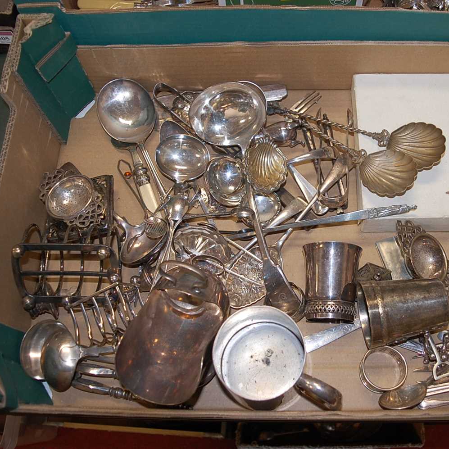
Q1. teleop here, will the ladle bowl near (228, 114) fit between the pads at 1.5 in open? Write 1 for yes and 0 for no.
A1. 0

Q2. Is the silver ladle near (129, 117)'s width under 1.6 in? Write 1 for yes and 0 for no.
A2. 0

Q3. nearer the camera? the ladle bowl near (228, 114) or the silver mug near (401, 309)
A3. silver mug

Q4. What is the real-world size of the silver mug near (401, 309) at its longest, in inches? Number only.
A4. 3.4

